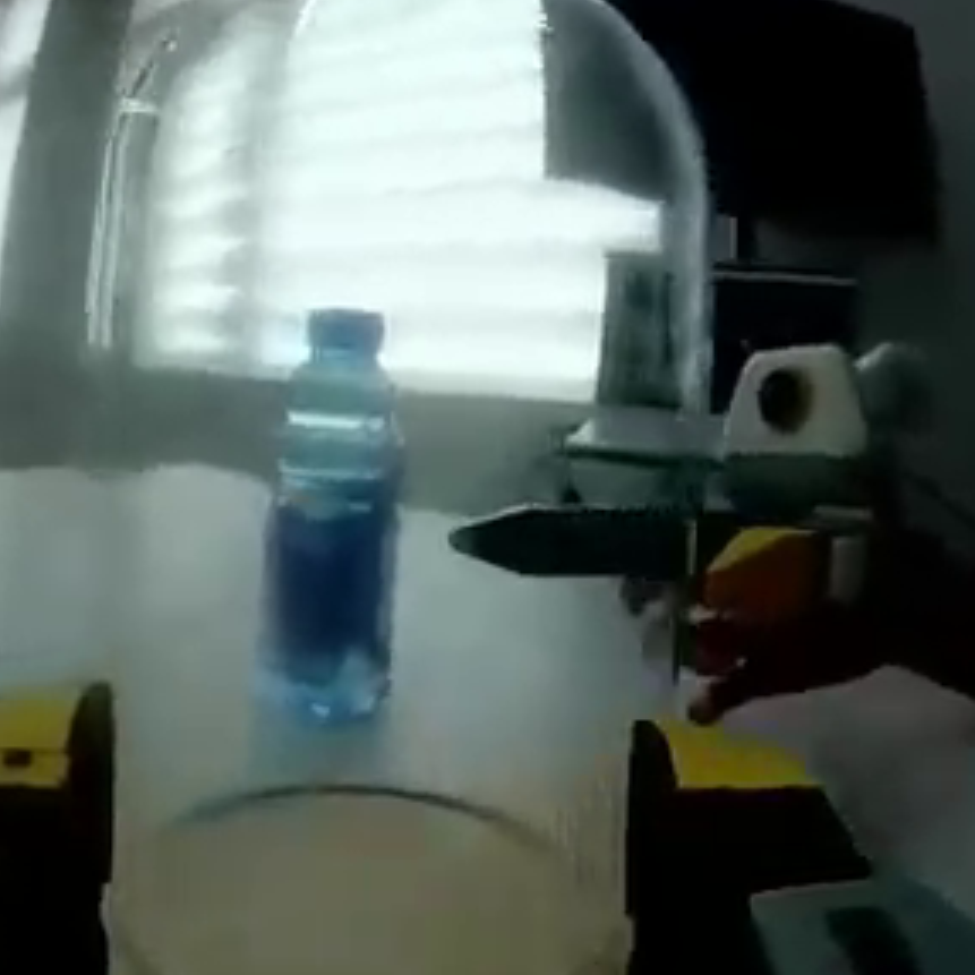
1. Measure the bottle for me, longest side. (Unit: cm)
Along its longest axis, the bottle measures 21.2 cm.
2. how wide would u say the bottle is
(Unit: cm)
The bottle measures 5.9 cm across.
